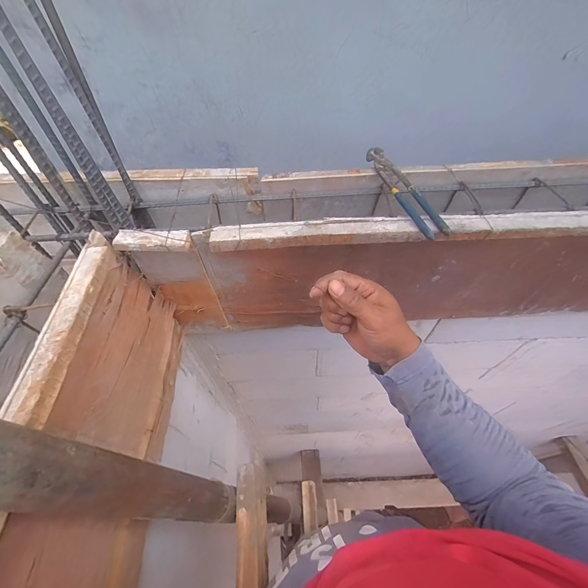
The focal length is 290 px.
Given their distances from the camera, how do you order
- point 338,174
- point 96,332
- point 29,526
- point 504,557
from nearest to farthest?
point 504,557
point 29,526
point 96,332
point 338,174

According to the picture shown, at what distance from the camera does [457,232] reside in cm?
43.8

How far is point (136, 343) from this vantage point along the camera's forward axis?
18.47 inches

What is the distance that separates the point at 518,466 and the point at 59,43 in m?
0.76

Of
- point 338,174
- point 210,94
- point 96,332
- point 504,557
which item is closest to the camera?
point 504,557

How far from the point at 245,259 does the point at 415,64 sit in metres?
1.11

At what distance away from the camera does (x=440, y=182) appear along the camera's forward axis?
1.738 feet

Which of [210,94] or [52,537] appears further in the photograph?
[210,94]

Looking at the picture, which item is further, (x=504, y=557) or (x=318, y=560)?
(x=318, y=560)

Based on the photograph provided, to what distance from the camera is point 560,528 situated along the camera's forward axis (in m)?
0.25

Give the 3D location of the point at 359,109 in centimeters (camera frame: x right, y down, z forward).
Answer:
(25.3, -71.1, 112.0)

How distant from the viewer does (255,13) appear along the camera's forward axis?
0.89 meters

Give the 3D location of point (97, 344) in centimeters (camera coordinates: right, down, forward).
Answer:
(-27.1, 6.9, 40.0)

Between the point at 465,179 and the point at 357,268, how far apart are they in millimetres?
247

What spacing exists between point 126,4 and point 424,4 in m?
0.88

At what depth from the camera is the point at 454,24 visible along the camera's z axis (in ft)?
3.13

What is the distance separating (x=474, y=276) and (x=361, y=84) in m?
0.87

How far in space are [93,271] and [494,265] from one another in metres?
0.66

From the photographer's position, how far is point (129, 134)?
1.13 meters

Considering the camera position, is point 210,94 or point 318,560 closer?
point 318,560

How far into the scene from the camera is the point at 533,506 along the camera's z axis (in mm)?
290

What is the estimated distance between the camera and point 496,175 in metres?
0.53

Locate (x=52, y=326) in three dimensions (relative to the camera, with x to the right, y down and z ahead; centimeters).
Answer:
(-27.1, 3.6, 32.6)
